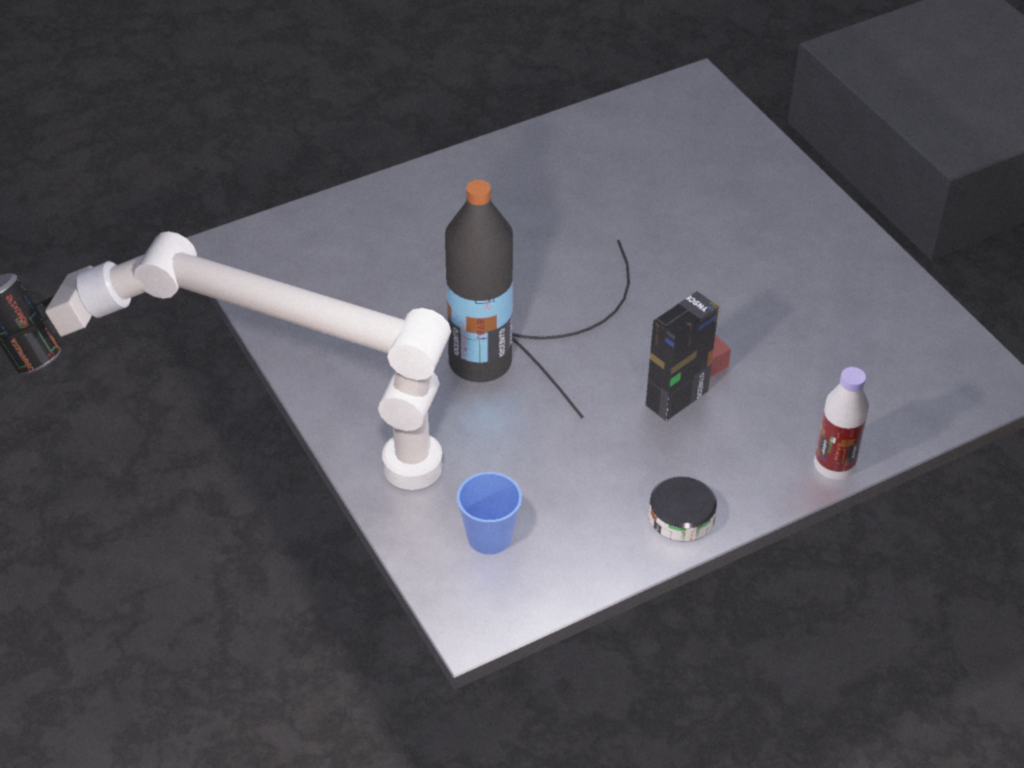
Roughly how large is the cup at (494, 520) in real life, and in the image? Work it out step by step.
Real size: about 9.8 cm
Edges: (483, 473), (502, 550)
Size in pixels = sqrt((502 - 483)^2 + (550 - 473)^2) = 79 px
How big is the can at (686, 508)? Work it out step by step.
Real size: about 8.4 cm
Edges: (649, 508), (716, 508)
Size in pixels = 716 - 649 = 67 px
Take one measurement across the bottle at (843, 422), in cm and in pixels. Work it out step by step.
Real size: about 5.2 cm
Edges: (823, 419), (864, 427)
Size in pixels = sqrt((864 - 823)^2 + (427 - 419)^2) = 42 px
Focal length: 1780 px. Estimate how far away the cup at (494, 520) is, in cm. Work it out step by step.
Depth = focal length * real size / size in pixels = 1780 * 9.8 / 79 = 220.8 cm
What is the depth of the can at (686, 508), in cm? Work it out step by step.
Depth = focal length * real size / size in pixels = 1780 * 8.4 / 67 = 223.2 cm
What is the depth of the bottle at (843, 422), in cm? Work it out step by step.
Depth = focal length * real size / size in pixels = 1780 * 5.2 / 42 = 220.4 cm
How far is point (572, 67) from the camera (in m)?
4.012
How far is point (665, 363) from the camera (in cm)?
230.9
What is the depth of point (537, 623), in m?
2.155
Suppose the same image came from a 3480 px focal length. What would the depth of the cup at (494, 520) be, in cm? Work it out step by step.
Depth = focal length * real size / size in pixels = 3480 * 9.8 / 79 = 431.7 cm
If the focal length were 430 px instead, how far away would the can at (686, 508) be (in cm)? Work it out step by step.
Depth = focal length * real size / size in pixels = 430 * 8.4 / 67 = 53.9 cm
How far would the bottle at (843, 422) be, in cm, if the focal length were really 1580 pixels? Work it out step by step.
Depth = focal length * real size / size in pixels = 1580 * 5.2 / 42 = 195.6 cm
